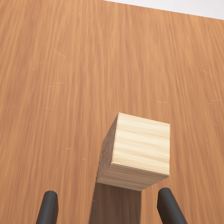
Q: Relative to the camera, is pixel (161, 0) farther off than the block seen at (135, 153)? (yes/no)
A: yes
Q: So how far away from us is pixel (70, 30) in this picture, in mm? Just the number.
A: 358
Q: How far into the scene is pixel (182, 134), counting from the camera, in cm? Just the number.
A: 31.6
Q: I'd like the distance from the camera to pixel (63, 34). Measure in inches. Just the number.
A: 13.9
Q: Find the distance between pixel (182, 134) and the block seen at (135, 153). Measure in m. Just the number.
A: 0.137
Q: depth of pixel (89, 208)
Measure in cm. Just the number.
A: 24.7
